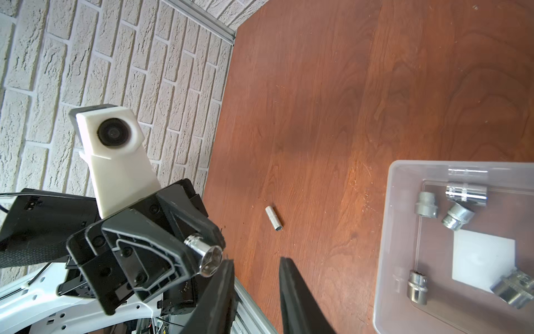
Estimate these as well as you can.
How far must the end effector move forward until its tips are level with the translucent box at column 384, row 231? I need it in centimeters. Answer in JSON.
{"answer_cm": 6.6}

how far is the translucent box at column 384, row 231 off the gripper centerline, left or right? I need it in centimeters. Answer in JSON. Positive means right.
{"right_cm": 11.5}

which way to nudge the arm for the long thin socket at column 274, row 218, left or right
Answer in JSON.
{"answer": "right"}

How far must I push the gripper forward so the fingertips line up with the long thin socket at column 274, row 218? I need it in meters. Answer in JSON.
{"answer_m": 0.222}

